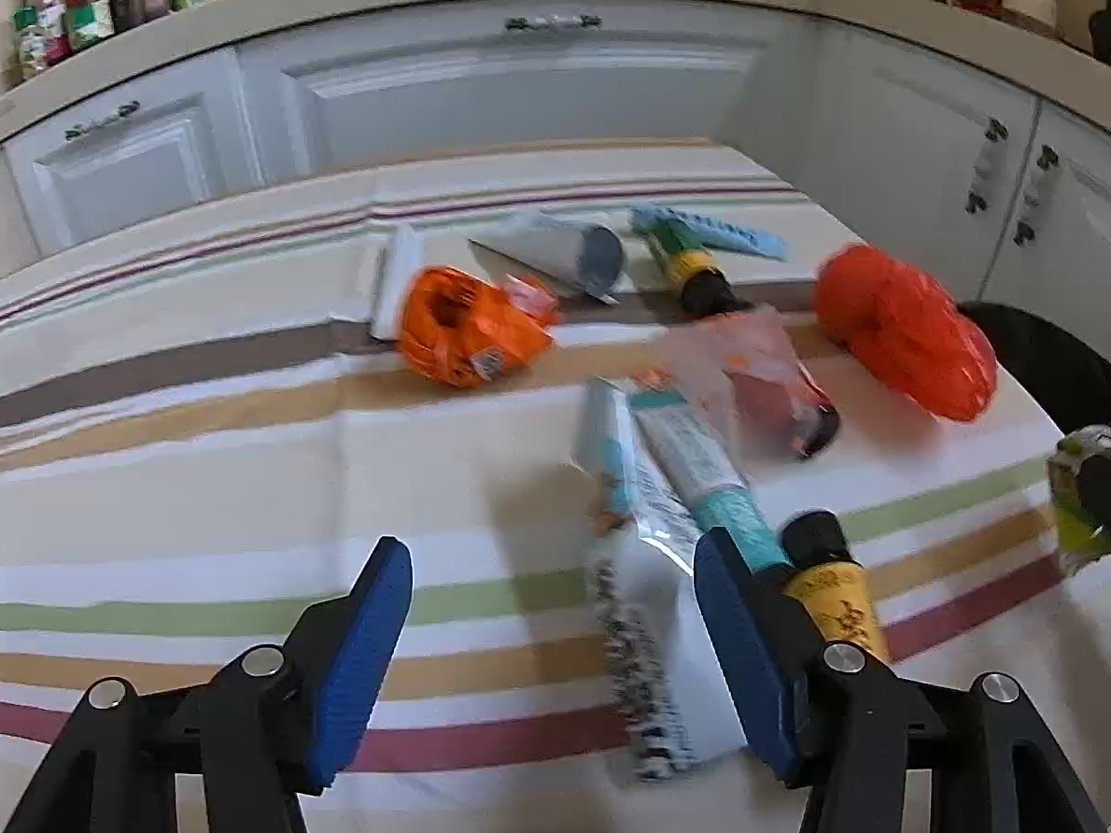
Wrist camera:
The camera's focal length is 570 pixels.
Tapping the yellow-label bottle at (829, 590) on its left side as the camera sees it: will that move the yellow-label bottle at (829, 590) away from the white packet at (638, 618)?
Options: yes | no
yes

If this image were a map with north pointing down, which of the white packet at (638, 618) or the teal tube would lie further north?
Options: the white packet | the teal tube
the white packet

